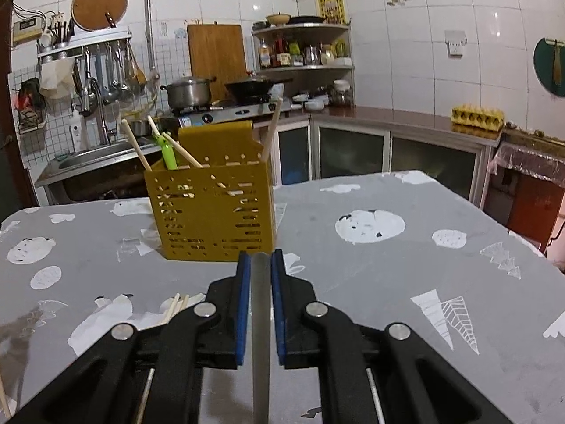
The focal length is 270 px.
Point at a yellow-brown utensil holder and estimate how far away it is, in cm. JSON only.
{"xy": [214, 212], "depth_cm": 32.3}
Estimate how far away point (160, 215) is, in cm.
33.4
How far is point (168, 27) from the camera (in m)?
1.50
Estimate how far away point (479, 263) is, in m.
0.26
